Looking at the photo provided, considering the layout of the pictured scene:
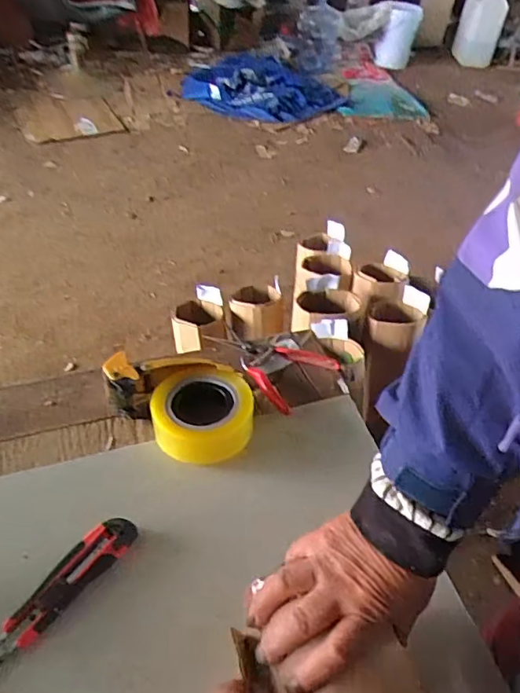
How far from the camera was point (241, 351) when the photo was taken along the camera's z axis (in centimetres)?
75.2

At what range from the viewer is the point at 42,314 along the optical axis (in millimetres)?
1852

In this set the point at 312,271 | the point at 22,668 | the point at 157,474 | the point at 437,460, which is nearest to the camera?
the point at 437,460

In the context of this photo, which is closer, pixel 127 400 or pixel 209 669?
pixel 209 669

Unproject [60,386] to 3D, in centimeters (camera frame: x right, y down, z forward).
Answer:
(-26.3, 5.2, 70.0)

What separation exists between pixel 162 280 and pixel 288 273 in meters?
0.566

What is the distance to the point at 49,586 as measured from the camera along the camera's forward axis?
1.666ft

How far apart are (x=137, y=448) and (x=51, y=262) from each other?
1.596 metres

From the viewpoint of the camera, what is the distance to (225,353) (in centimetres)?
74.5

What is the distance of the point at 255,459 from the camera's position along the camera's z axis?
0.633 metres

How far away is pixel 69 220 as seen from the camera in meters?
2.321

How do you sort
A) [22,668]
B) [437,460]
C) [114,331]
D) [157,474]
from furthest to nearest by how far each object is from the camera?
1. [114,331]
2. [157,474]
3. [22,668]
4. [437,460]

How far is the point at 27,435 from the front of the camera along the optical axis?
64.9 cm

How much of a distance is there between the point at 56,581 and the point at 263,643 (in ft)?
0.750

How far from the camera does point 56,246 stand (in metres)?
2.105

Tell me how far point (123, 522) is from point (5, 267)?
1717mm

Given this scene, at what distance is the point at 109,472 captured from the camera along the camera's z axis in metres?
0.597

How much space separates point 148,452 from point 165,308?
1.332m

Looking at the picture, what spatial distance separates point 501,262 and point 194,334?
944 millimetres

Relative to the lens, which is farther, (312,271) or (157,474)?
(312,271)

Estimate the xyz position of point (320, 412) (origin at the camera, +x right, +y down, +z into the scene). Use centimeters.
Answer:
(7.9, 8.6, 69.5)

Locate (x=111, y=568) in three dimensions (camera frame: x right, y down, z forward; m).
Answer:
(-0.147, 0.219, 0.525)
